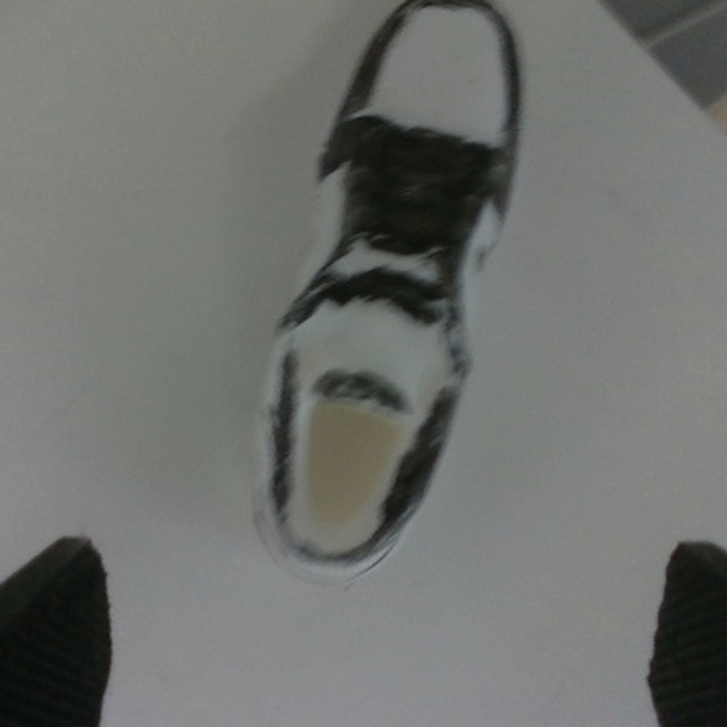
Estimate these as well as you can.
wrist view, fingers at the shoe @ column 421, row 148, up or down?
up
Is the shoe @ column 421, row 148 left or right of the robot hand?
right
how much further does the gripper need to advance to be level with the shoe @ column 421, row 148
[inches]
5.2 in
